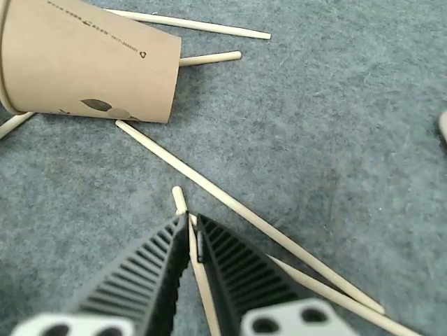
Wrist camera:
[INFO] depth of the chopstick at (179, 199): 15 centimetres.
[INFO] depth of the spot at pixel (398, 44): 21 centimetres.
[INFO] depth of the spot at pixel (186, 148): 17 centimetres.
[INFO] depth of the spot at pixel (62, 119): 16 centimetres.
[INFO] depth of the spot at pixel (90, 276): 14 centimetres.
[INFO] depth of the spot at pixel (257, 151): 17 centimetres.
